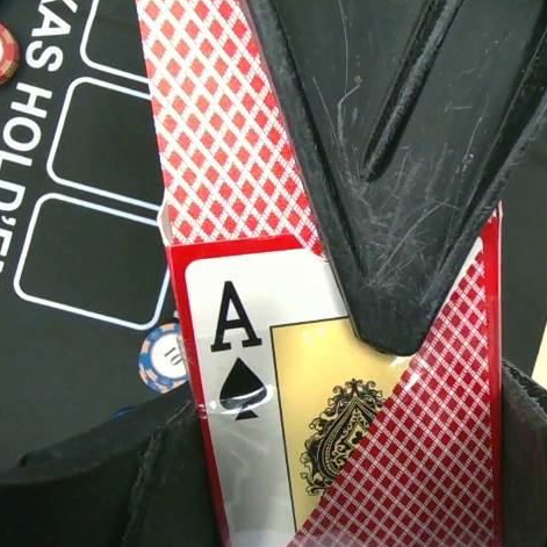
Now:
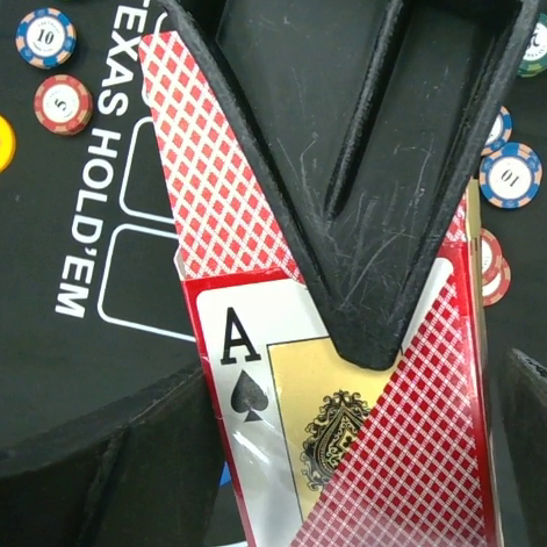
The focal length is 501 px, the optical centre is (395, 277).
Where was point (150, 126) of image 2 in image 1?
[87, 86]
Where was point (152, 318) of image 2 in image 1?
[79, 299]
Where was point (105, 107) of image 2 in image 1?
[34, 60]
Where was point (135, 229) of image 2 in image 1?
[64, 199]
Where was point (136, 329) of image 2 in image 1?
[59, 309]
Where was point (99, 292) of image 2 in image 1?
[16, 266]
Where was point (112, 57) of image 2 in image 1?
[45, 4]
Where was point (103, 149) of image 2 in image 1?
[30, 107]
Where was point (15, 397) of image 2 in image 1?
out of view
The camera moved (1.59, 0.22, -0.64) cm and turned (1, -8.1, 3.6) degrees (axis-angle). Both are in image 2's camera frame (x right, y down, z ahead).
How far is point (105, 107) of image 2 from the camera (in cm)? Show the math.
Match in image 1: (34, 60)
Lens distortion: too large to triangulate
Estimated depth ≈ 35.8 cm
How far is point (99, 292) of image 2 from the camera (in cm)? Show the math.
Match in image 1: (16, 266)
Lens distortion: too large to triangulate
Estimated depth ≈ 35.7 cm
